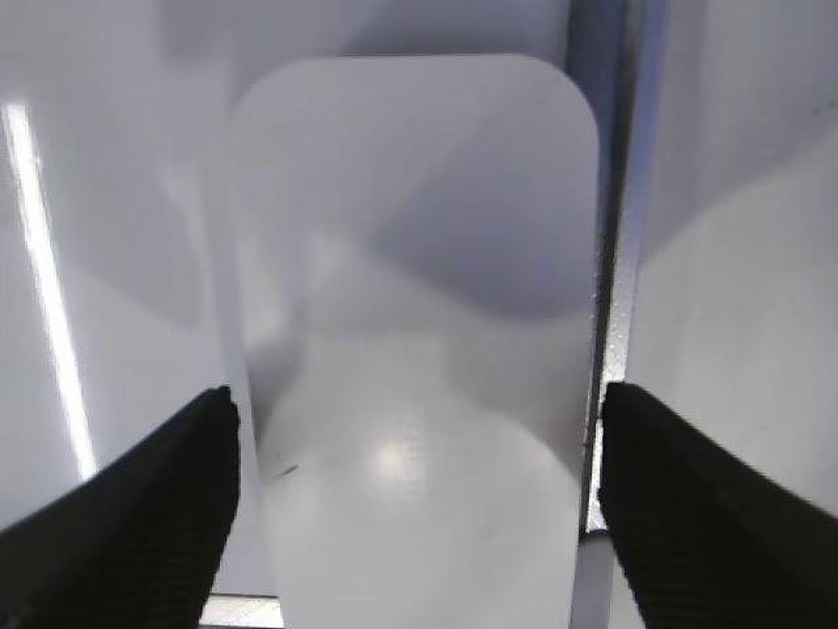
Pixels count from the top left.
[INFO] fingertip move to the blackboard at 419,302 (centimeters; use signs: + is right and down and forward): (0, -2, 1)
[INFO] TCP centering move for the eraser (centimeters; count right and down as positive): (0, -2)
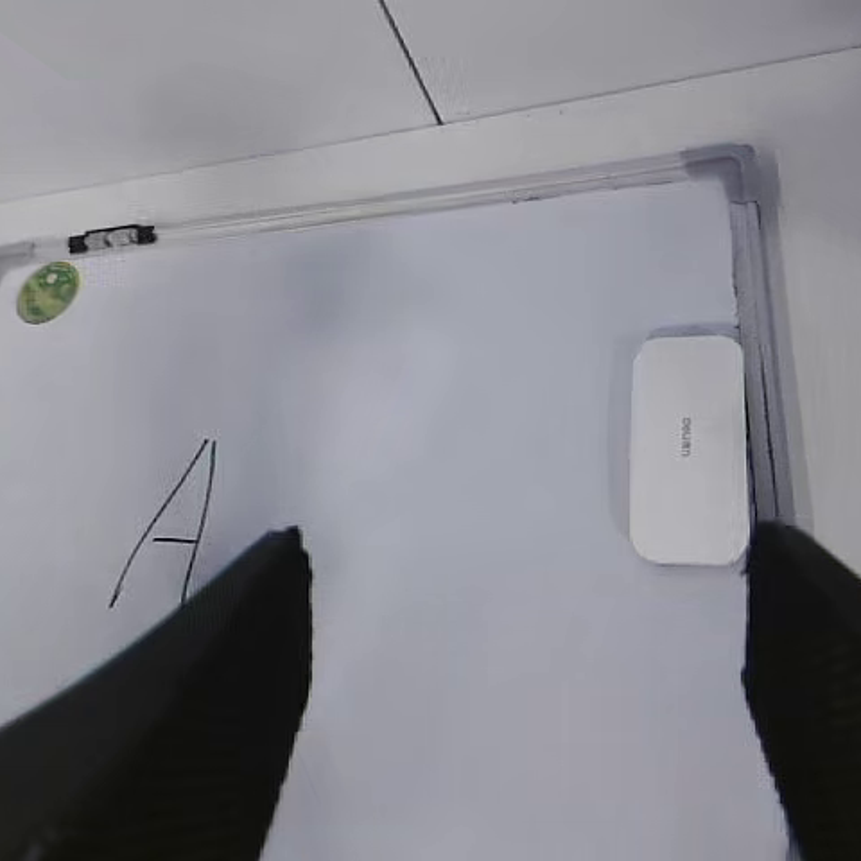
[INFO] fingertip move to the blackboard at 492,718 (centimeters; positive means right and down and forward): (-1, 28, 26)
